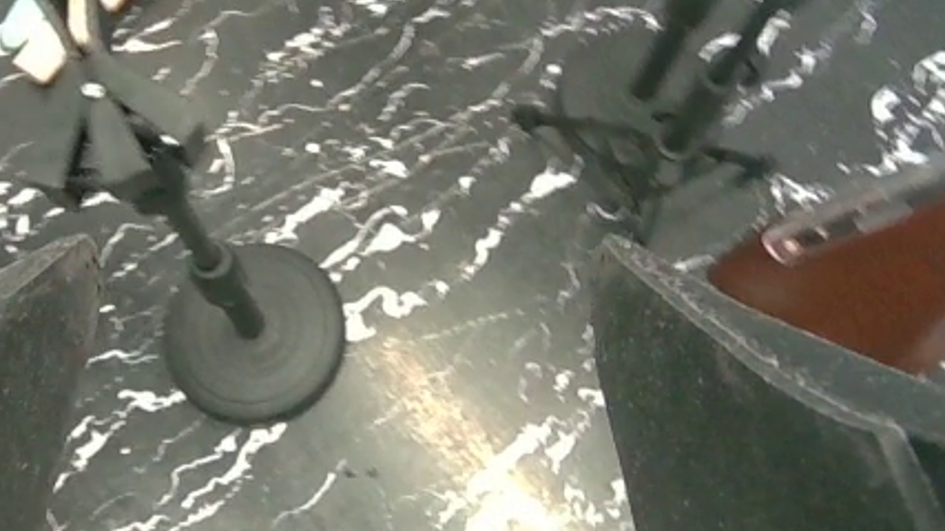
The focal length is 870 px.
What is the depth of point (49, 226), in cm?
56.3
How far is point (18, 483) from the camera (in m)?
0.115
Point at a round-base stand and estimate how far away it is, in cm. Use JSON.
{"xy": [262, 379], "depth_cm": 49.8}
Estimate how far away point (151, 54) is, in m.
0.615
